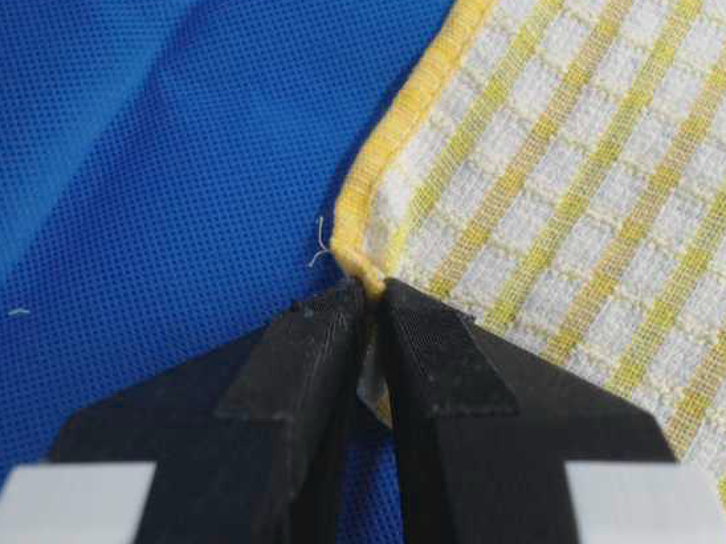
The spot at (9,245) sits 6 in from the camera.
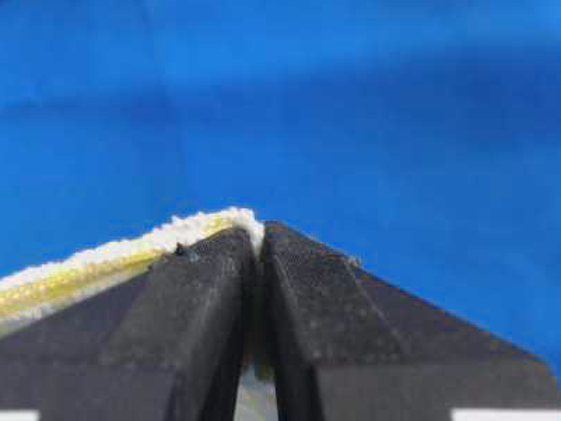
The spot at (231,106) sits 14 in from the camera.
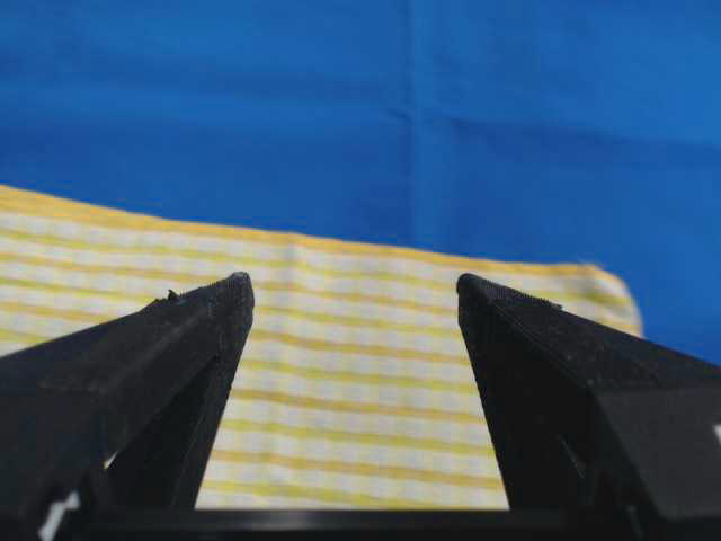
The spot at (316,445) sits 12 in from the camera.
